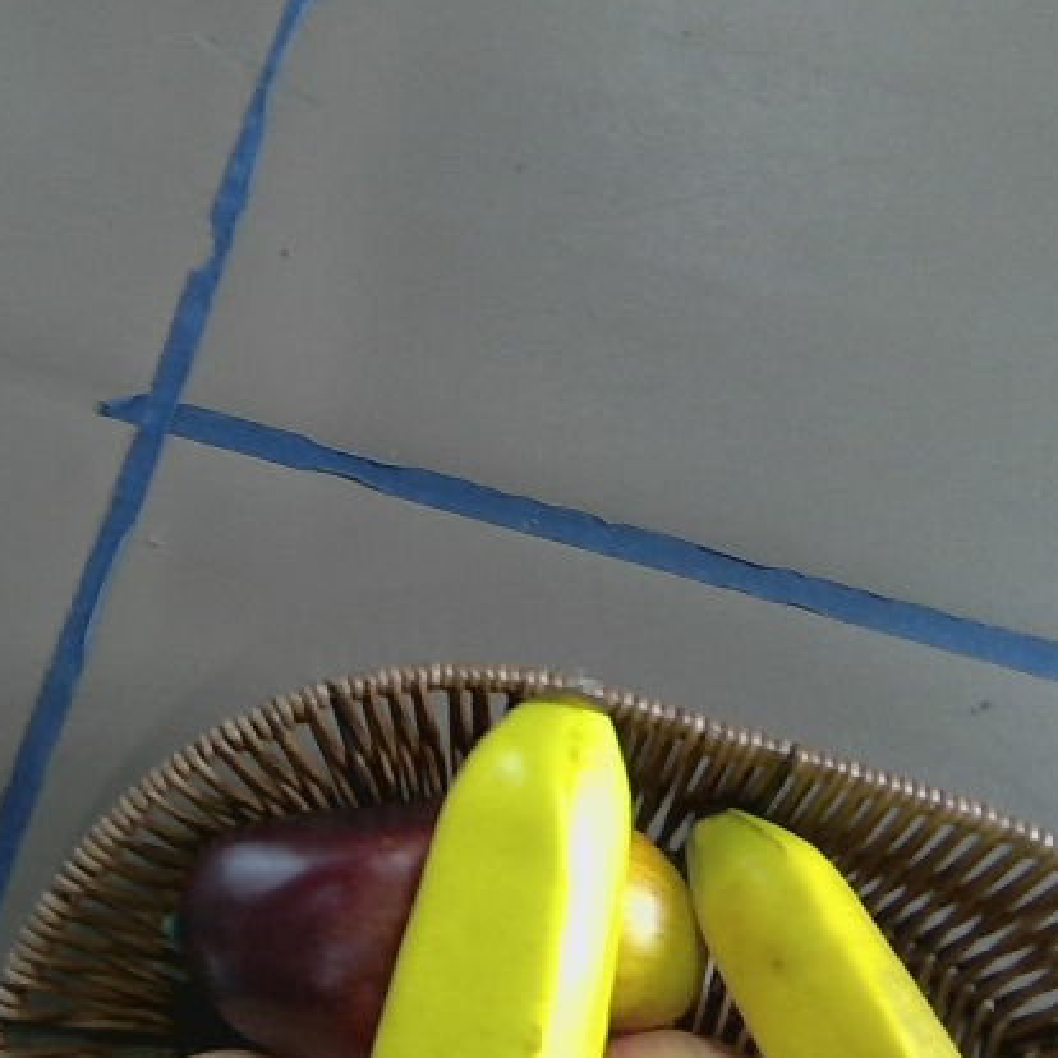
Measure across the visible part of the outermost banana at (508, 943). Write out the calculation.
Real size ≈ 4.1 cm
Edges: (406, 927), (613, 961)
Size in the image = √((613 - 406)² + (961 - 927)²) = 210 px
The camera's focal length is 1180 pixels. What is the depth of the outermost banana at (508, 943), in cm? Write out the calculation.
Distance from the camera = focal length × real size / size in the image = 1180 × 4.1 / 210 = 23.0 cm
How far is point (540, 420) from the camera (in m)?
0.34
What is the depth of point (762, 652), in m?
0.32
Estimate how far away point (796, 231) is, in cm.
34.2
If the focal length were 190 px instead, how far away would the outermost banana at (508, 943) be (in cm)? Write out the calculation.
Distance from the camera = focal length × real size / size in the image = 190 × 4.1 / 210 = 3.7 cm
